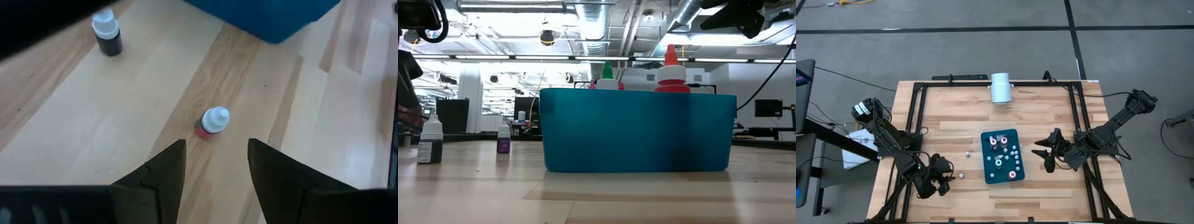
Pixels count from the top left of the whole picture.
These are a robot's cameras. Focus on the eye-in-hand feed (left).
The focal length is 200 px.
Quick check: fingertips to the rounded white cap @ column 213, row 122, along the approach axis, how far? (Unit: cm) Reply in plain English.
Projected onto the approach axis, the distance from the fingertips to the rounded white cap @ column 213, row 122 comes to 3.6 cm.
